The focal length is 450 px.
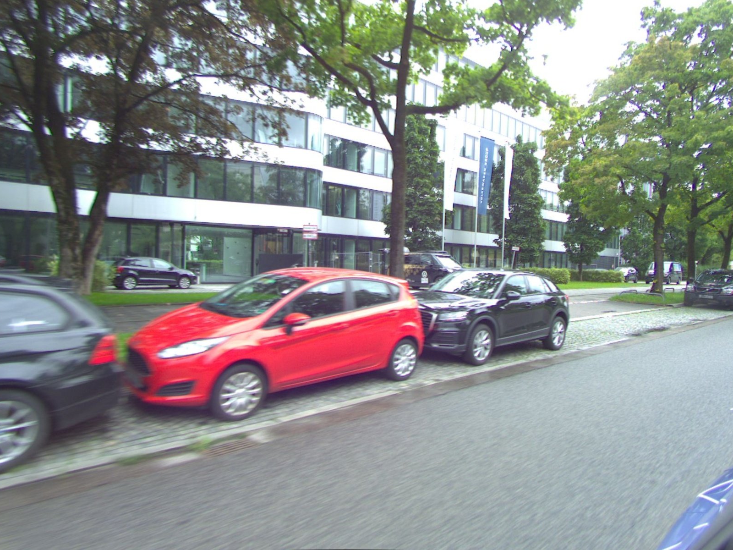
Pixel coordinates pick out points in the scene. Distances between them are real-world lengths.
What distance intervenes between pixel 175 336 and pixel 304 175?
22.7 metres

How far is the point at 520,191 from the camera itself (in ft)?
125

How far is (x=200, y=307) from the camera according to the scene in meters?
5.18

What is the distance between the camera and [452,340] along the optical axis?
7147 mm

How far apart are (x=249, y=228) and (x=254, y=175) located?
3736 millimetres

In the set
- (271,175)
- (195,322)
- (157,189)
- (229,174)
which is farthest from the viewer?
(229,174)

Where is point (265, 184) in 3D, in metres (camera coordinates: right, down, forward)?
(-6.76, -5.82, 30.15)

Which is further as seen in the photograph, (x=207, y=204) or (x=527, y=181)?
(x=527, y=181)

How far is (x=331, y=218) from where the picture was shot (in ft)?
102

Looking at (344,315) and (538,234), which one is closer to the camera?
(344,315)

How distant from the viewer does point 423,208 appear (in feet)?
95.0

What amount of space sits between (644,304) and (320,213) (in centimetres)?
1695

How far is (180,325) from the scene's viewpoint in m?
4.65

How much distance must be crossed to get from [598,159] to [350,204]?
17.3 m

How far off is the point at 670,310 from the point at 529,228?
20.8 m

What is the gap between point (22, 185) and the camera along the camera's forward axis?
19.4 meters

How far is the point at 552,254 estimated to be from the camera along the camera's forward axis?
52.7 metres

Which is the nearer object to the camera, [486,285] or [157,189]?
[486,285]

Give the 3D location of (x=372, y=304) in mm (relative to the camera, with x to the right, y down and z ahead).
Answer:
(68, 356, 5811)

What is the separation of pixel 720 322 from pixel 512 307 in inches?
416

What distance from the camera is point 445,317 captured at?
716cm

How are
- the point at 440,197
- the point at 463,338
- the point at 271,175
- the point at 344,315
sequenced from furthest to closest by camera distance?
the point at 440,197
the point at 271,175
the point at 463,338
the point at 344,315

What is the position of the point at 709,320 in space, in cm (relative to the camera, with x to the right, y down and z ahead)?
(1104, 141, 1515)
